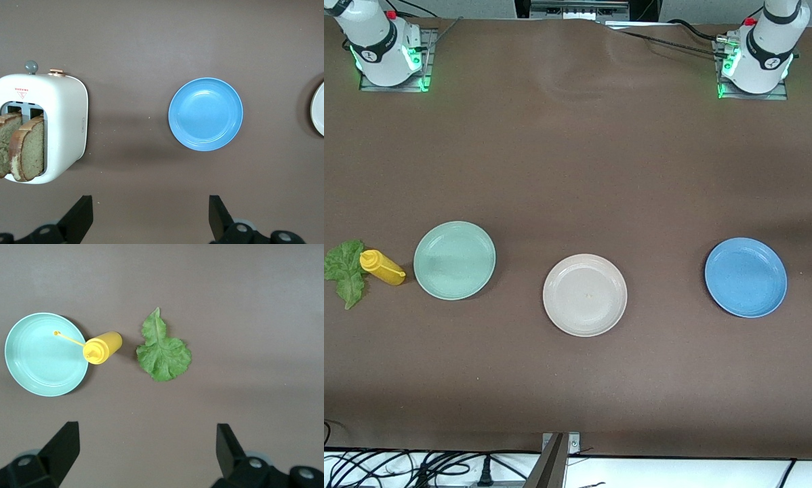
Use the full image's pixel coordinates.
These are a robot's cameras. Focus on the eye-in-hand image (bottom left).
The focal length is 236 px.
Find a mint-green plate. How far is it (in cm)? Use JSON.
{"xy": [37, 361], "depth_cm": 56.2}
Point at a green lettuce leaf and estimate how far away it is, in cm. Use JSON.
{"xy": [162, 353], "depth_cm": 55.3}
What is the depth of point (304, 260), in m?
0.53
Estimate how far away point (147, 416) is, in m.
0.58
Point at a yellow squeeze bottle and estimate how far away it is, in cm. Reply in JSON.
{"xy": [104, 347], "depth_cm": 41.6}
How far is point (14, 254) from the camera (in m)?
0.54
